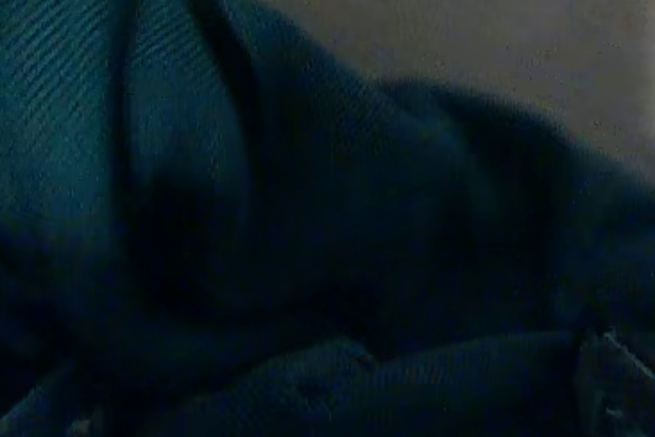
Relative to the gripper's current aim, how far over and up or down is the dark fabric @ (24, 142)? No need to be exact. 5 cm left / 3 cm up
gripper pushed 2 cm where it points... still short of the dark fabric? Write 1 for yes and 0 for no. 0
